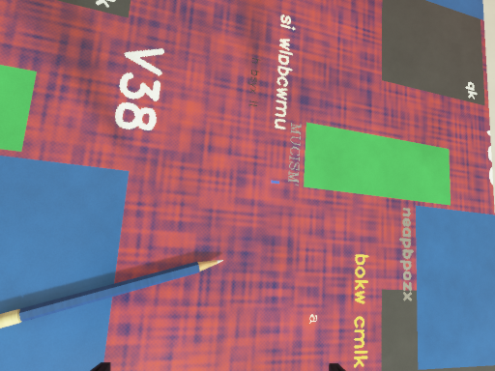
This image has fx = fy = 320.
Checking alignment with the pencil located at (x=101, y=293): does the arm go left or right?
left
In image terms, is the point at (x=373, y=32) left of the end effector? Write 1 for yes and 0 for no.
0
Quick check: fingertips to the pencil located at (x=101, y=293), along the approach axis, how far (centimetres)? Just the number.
7.8
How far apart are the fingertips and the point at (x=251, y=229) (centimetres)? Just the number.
13.0
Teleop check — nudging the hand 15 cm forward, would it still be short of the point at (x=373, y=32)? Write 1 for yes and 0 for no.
1
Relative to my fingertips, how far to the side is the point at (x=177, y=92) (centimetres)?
left: 4.2
